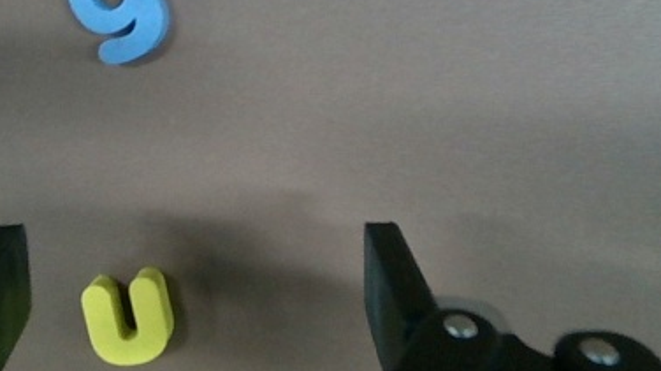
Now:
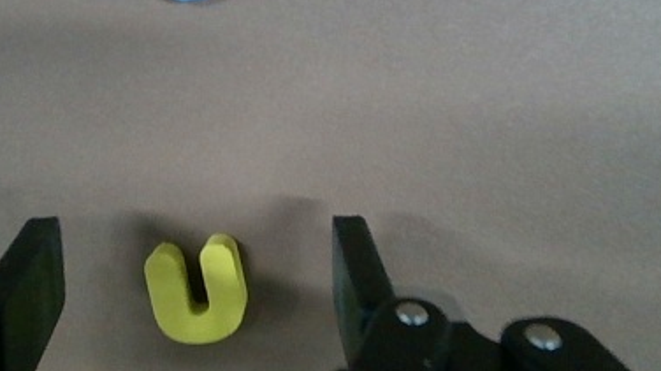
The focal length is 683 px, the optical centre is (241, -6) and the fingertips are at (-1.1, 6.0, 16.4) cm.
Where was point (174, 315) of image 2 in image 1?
[107, 340]
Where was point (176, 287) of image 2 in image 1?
[109, 315]
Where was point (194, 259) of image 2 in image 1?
[125, 290]
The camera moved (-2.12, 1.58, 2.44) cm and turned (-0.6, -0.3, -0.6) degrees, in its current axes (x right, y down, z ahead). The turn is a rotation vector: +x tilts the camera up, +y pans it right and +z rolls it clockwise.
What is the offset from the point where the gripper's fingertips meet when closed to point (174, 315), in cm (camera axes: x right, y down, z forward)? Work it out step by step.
In image 1: (107, 340)
Lens distortion: small
With the camera's turn undone = (107, 340) rotated by (0.6, 0.3, 0.6) degrees = (108, 329)
Parallax in x = 108 - 174 = -66 px
Pixels from centre = 108 - 241 = -133 px
Depth = (focal length × move right - pixels from centre × move ahead) / parallax = (683 × (-2.12) - (-133) × 2.44) / (-66) = (-1447.96 - (-324.52)) / (-66) = -1123.44 / (-66) = 17.0 cm
Right of the camera = (x - centre x) × depth / focal length = (174 - 241) × 17.0 / 683 = -1.7 cm
Down from the camera = (y - centre y) × depth / focal length = (315 - (-6)) × 17.0 / 683 = 8.0 cm
Offset = (right, down, depth) - fingertips = (-1.7, 8.0, 17.0) - (-1.1, 6.0, 16.4) = (-0.6, 2.0, 0.6) cm
Between the fingers? no
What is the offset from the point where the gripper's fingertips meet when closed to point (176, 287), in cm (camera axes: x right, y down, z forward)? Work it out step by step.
In image 1: (109, 315)
Lens distortion: small
With the camera's turn undone = (109, 315) rotated by (0.6, 0.3, 0.6) degrees = (110, 305)
Parallax in x = 110 - 176 = -66 px
Pixels from centre = 110 - 241 = -131 px
Depth = (focal length × move right - pixels from centre × move ahead) / parallax = (683 × (-2.12) - (-131) × 2.44) / (-66) = (-1447.96 - (-319.64)) / (-66) = -1128.32 / (-66) = 17.1 cm
Right of the camera = (x - centre x) × depth / focal length = (176 - 241) × 17.1 / 683 = -1.6 cm
Down from the camera = (y - centre y) × depth / focal length = (287 - (-6)) × 17.1 / 683 = 7.3 cm
Offset = (right, down, depth) - fingertips = (-1.6, 7.3, 17.1) - (-1.1, 6.0, 16.4) = (-0.5, 1.3, 0.7) cm
Between the fingers? maybe
